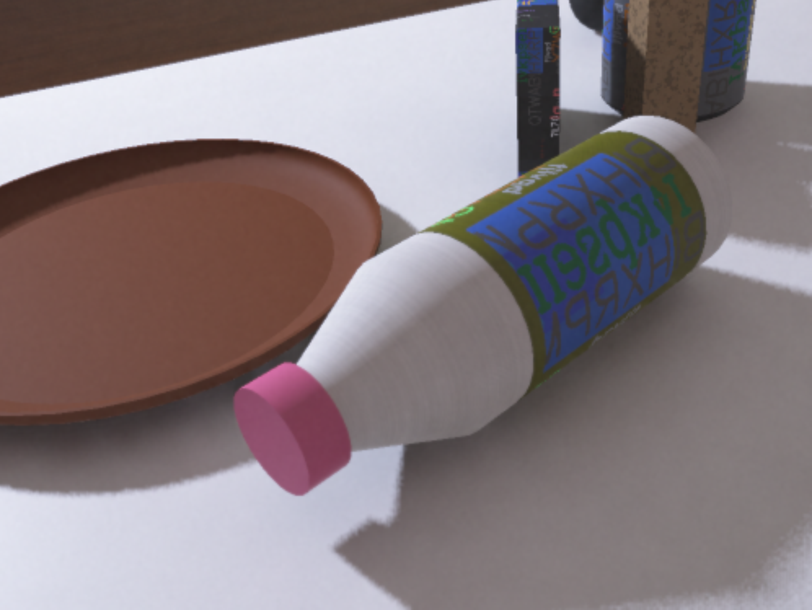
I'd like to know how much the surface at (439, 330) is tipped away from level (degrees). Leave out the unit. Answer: 48
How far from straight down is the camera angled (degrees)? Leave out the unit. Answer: 56
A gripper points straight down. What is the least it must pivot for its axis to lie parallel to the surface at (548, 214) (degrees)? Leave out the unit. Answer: 69
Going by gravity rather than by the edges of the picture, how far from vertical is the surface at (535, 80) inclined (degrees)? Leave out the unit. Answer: 0
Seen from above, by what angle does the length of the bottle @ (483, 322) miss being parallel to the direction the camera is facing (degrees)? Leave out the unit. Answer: 50
